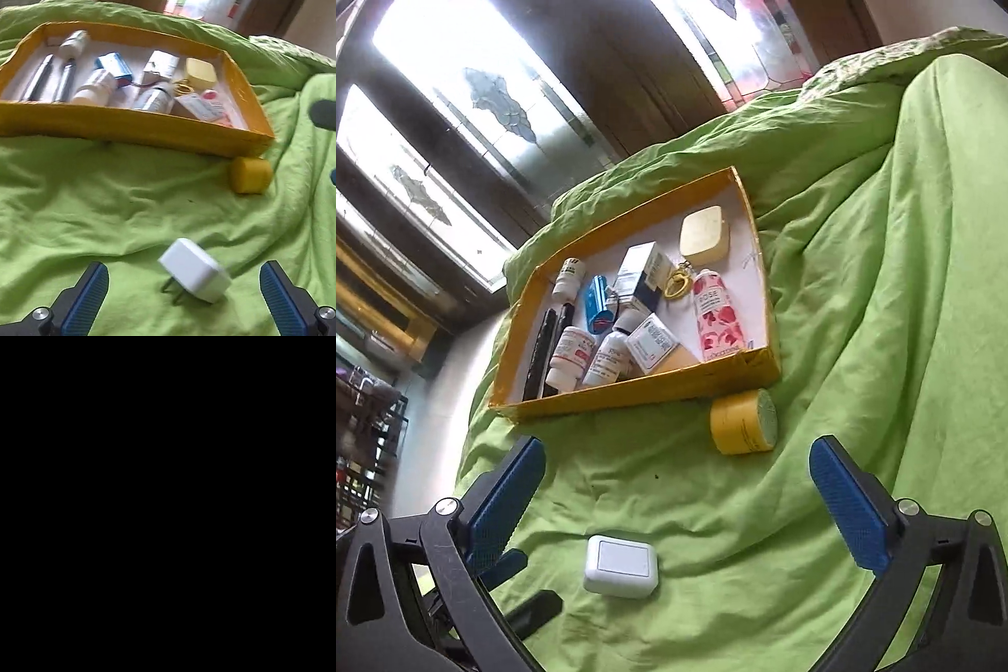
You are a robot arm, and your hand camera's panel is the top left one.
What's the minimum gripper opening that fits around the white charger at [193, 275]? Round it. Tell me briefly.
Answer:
For the white charger at [193, 275], the width is 0.03 meters.
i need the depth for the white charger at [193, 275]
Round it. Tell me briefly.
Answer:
The depth of the white charger at [193, 275] is 0.14 meters.
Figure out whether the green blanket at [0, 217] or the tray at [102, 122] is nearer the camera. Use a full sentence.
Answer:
Comparing the tray at [102, 122] with the green blanket at [0, 217], the nearer to the camera is the green blanket.
